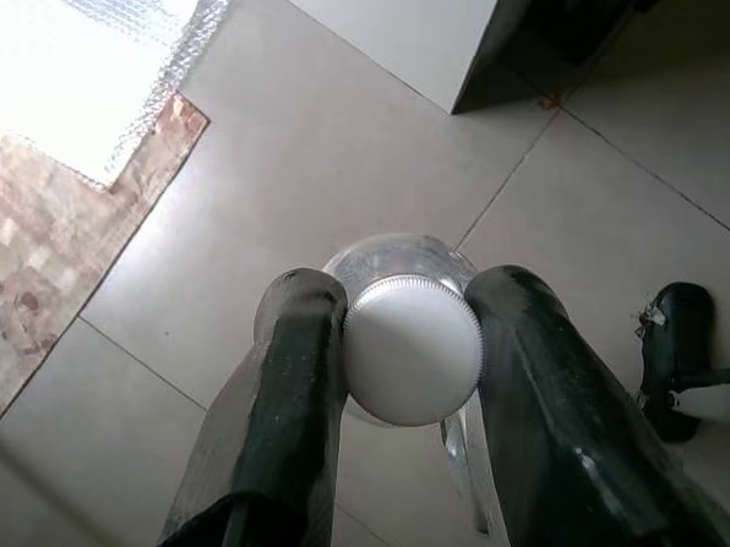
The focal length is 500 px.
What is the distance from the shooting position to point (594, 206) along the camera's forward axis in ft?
2.037

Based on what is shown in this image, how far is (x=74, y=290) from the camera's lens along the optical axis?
0.672 metres

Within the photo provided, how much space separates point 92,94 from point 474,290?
0.699 meters

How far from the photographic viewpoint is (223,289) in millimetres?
658

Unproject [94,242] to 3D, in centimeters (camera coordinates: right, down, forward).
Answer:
(-35.8, -4.0, 66.5)

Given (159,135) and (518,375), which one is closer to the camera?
(518,375)

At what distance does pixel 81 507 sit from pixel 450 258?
0.753 m

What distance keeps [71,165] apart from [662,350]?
779mm

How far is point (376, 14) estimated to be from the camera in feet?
1.607

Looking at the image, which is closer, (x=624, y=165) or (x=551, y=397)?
(x=551, y=397)

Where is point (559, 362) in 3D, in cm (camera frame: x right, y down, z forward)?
(2.6, 1.2, 6.5)

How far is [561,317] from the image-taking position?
0.077 m

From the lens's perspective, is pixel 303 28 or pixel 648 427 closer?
pixel 648 427

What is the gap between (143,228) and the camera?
2.163ft

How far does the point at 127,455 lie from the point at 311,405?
2.394ft

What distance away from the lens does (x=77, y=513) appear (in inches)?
26.87

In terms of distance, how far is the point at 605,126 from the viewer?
61.6 centimetres

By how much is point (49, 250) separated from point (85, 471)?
304 mm

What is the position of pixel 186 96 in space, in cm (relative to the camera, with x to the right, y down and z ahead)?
(-22.8, -22.7, 63.9)

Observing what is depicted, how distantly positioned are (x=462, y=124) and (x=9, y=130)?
589 mm

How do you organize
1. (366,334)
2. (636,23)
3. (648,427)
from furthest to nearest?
1. (636,23)
2. (366,334)
3. (648,427)

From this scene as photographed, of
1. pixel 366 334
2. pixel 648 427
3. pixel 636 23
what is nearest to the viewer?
pixel 648 427

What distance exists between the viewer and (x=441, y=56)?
0.481 m
